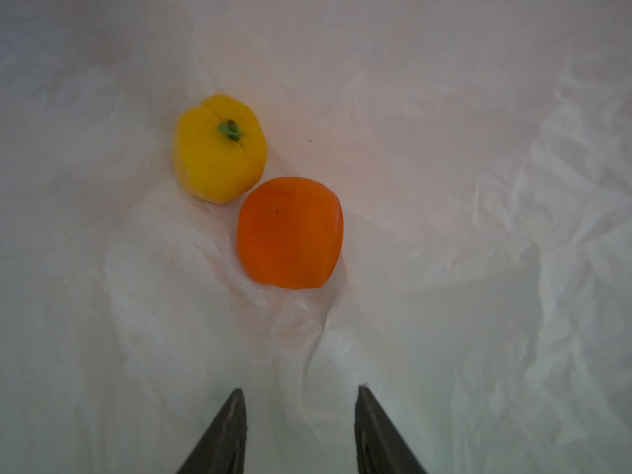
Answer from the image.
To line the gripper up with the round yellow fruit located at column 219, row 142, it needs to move 5.5 centimeters to the left.
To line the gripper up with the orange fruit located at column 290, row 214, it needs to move 0.8 centimeters to the left.
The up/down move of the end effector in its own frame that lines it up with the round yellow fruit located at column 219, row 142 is 6.8 centimeters up.
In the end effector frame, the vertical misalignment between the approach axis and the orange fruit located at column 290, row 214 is 3.1 centimeters up.
